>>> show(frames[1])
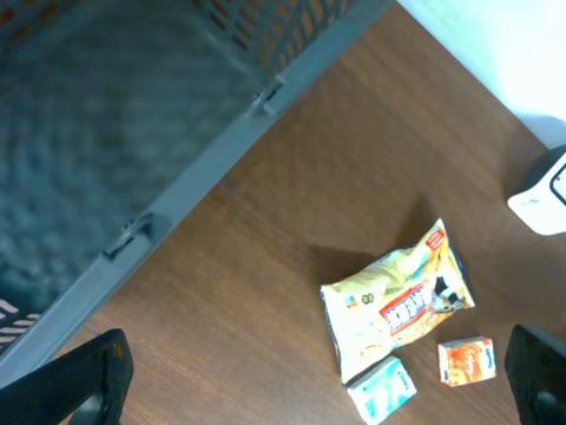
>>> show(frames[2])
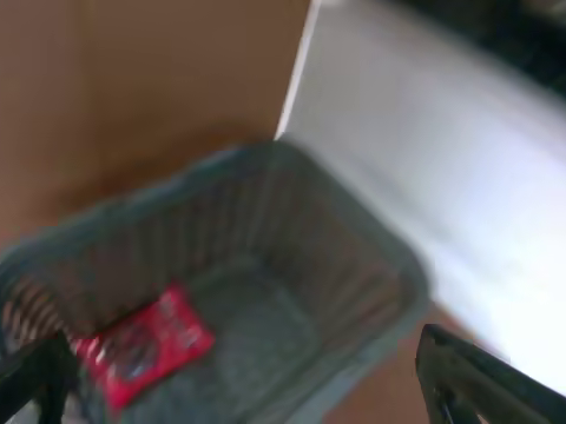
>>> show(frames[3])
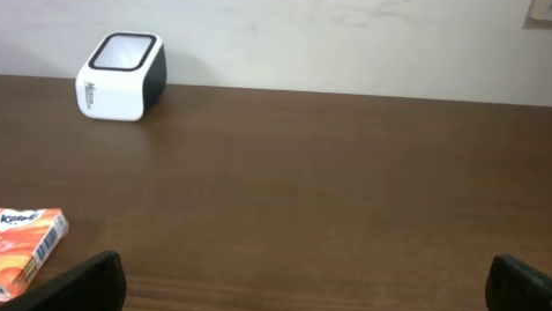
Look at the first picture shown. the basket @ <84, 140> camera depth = 434 mm.
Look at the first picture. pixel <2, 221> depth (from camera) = 409 mm.
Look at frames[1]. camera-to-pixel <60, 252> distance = 415 mm.
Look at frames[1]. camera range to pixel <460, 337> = 520 mm.
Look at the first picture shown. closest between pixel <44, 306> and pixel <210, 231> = Pixel <44, 306>.
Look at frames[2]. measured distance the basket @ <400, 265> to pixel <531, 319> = 364 mm.
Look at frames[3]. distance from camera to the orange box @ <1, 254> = 287 mm.
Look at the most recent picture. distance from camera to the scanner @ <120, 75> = 502 mm.
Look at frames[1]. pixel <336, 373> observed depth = 481 mm.
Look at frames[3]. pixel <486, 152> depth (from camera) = 475 mm.
